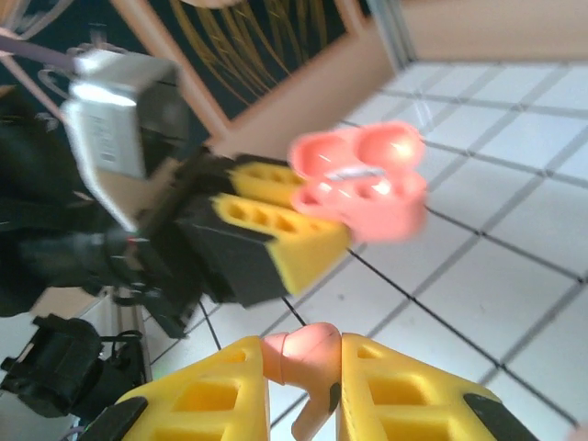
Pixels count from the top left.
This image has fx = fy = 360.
Tell me whether the spot at (236, 80) is closer to the camera than the spot at (375, 379). Reply YES or NO.
=> NO
The spot at (361, 324) nearer to the lens than the spot at (385, 364)? Reply YES or NO.
=> NO
So how far is the spot at (361, 324) from the spot at (148, 165)?
=> approximately 28.5 centimeters
Say which is more distant from the camera: the spot at (148, 165) or the spot at (304, 41).
=> the spot at (304, 41)
How far is the spot at (161, 83) from where the picture was taken?
=> approximately 14.6 centimeters
I want to know how far the spot at (236, 80) is from the spot at (161, 83).
=> approximately 57.3 centimeters
